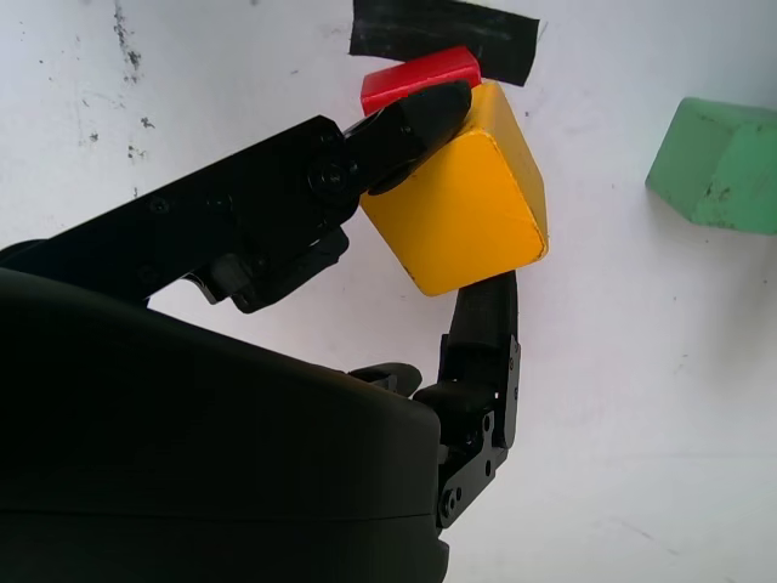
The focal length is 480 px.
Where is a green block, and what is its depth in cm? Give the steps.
Position in the image: (713, 170)
Edges: (708, 225), (727, 104)
Size in the image = sqrt((727 - 708)^2 + (225 - 104)^2) = 122 px
Real size: about 5.8 cm
Distance = focal length * real size / size in the image = 480 * 5.8 / 122 = 22.8 cm
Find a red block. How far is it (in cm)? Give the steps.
Position in the image: (386, 85)
Edges: (361, 94), (477, 63)
Size in the image = sqrt((477 - 361)^2 + (94 - 63)^2) = 120 px
Real size: about 4.8 cm
Distance = focal length * real size / size in the image = 480 * 4.8 / 120 = 19.2 cm
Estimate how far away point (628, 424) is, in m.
0.376
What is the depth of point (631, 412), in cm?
36.8
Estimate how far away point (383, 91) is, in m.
0.192
